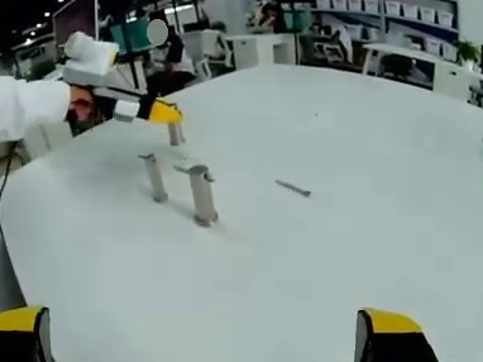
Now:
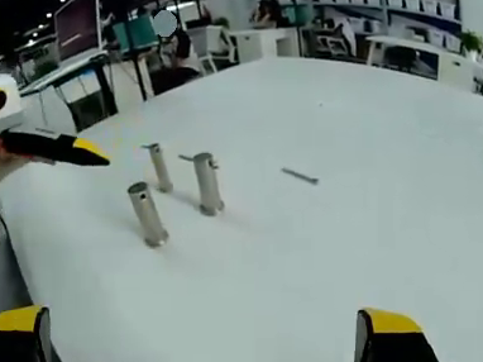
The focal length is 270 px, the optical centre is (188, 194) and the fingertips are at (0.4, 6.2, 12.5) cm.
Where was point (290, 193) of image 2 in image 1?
[284, 204]
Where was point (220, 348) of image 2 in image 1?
[214, 354]
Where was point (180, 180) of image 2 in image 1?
[175, 190]
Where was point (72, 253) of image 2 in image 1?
[69, 259]
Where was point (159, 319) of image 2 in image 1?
[156, 325]
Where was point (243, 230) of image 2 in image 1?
[238, 241]
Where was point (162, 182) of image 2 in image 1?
[157, 192]
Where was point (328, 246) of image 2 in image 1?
[319, 257]
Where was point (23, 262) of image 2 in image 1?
[18, 267]
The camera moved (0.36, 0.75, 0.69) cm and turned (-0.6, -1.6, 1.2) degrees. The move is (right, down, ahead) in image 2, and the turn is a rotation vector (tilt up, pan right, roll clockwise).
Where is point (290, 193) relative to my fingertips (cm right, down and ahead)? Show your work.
Match in image 1: (284, 204)
Lens distortion: small
Corrected for the turn = (284, 204) rotated by (0.6, 1.6, -1.2) degrees = (293, 199)
Shift in y = 199 - 193 = 6 px, too small to triangulate
Depth by eye ~ 28.7 cm
Right of the camera ~ 11.4 cm
Down from the camera ~ -0.2 cm
Offset = (right, down, depth) - fingertips = (11.4, -0.2, 28.7) - (0.4, 6.2, 12.5) = (11.0, -6.4, 16.2) cm
Is that point where the fingertips would close? no
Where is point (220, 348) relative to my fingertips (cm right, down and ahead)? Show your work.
Match in image 1: (214, 354)
Lens distortion: too large to triangulate
Depth by eye ~ 16.6 cm
Right of the camera ~ 2.3 cm
Down from the camera ~ 10.8 cm
Offset = (right, down, depth) - fingertips = (2.3, 10.8, 16.6) - (0.4, 6.2, 12.5) = (1.9, 4.6, 4.1) cm
Is that point where the fingertips would close? no
